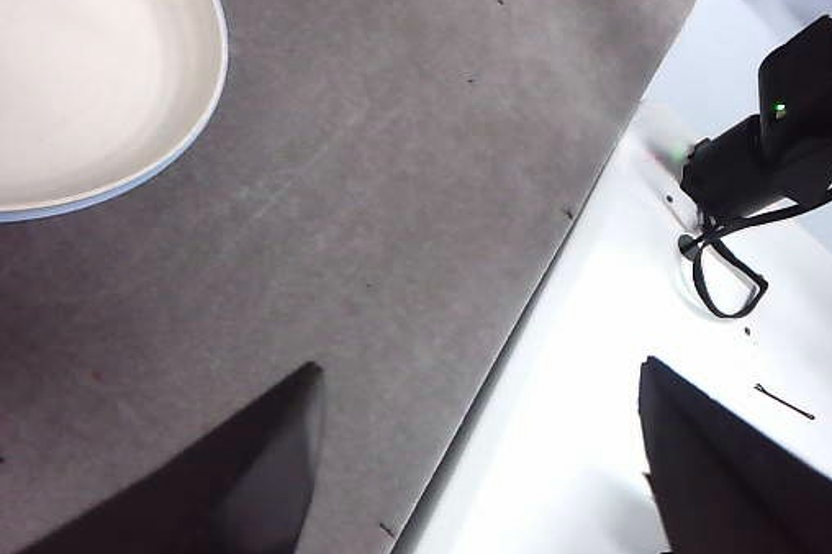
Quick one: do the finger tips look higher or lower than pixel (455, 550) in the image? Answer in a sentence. In the image, the finger tips appear higher than pixel (455, 550).
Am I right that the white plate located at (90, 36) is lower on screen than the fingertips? No.
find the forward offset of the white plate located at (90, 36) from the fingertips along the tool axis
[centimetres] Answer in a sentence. The approach-axis offset between the TCP and the white plate is 24.5cm.
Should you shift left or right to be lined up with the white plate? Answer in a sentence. With the gripper as reference, the white plate sits to the left.
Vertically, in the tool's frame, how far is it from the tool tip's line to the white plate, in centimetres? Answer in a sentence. In gripper coordinates, the vertical delta from the gripper's pointing axis to the white plate is 2.2cm up.
